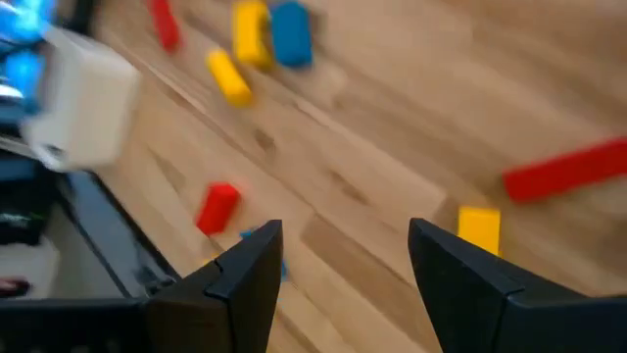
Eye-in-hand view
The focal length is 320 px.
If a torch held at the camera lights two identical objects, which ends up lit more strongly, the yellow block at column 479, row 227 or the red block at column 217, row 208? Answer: the yellow block
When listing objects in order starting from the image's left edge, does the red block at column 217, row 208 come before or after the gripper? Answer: before
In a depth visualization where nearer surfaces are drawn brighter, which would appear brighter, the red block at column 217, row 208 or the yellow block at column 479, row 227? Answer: the yellow block
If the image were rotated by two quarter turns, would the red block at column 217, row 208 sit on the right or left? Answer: right
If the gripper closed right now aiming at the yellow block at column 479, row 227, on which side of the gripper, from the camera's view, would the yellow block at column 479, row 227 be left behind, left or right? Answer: right
